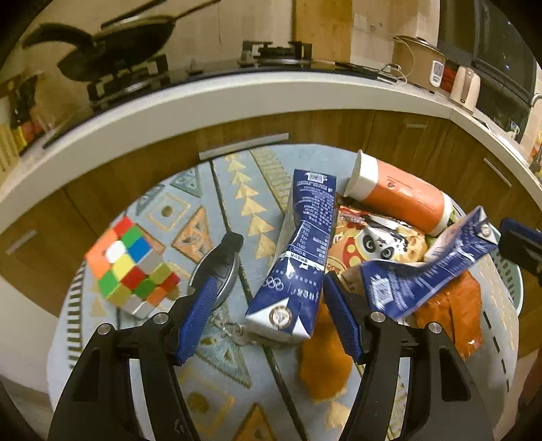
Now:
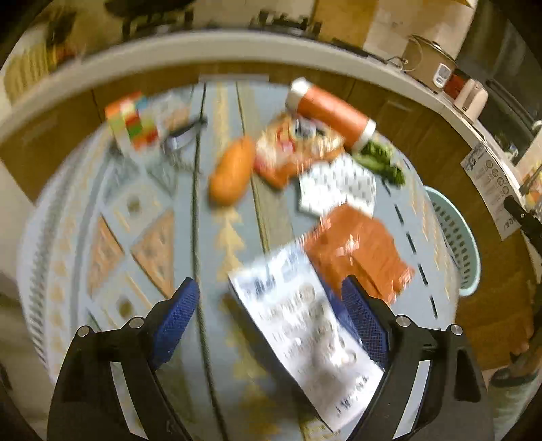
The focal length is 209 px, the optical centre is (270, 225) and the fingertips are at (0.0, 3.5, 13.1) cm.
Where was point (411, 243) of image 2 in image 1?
[487, 320]
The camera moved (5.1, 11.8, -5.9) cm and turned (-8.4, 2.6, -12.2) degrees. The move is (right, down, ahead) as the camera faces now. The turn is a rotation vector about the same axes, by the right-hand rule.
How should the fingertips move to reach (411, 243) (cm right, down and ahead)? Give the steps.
Same point in image 1: (487, 320)
Lens distortion: too large to triangulate
Depth by eye ≈ 20.7 cm
Right of the camera ≈ 16.7 cm
Down from the camera ≈ 2.2 cm
Offset = (right, down, depth) - fingertips = (16.7, 2.2, 20.7) - (0.0, 3.5, 13.1) = (16.7, -1.3, 7.6) cm
If I closed now, would that point be between the fingertips? no
